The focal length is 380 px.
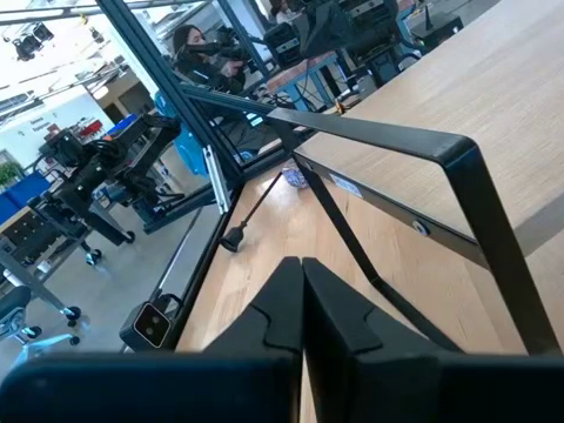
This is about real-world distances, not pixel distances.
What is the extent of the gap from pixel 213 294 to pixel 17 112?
13.886 feet

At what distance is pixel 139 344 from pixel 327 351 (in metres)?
0.410

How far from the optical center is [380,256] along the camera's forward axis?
14.73 inches

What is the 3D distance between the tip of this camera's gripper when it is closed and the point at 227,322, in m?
0.345

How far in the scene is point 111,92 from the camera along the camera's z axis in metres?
4.069

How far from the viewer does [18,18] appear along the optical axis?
354.4 centimetres

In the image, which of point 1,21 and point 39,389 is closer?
point 39,389

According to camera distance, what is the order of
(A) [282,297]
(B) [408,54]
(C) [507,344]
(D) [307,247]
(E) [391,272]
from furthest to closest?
(B) [408,54] > (D) [307,247] > (E) [391,272] > (C) [507,344] > (A) [282,297]

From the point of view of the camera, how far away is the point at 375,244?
39.3 centimetres

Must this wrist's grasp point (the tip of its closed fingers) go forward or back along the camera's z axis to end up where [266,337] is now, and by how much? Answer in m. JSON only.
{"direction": "back", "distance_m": 0.047}

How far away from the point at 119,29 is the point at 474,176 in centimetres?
74.7

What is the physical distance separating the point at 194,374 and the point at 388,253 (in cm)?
35.7

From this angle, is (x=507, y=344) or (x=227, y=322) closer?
(x=507, y=344)

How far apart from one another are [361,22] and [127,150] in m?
0.542

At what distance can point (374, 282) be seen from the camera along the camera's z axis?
0.347 metres

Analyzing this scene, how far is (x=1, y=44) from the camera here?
3573mm

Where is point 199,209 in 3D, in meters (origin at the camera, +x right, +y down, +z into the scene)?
(-0.187, -0.004, 0.854)

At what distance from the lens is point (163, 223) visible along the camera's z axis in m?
0.901

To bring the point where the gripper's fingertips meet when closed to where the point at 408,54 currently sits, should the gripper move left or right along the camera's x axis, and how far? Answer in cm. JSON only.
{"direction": "right", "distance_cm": 21.6}

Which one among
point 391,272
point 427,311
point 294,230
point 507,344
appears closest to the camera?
point 507,344

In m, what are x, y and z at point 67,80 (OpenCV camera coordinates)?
(-2.244, -1.371, 3.877)

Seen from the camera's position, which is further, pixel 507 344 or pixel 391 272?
pixel 391 272

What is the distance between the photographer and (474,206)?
0.107 m

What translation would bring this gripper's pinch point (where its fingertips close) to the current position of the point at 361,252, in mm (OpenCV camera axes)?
(63, 18, 231)

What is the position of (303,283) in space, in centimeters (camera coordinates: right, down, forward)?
(0.5, 1.6, 8.6)

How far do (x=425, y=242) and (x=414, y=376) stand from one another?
33.3cm

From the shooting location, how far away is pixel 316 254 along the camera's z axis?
0.441m
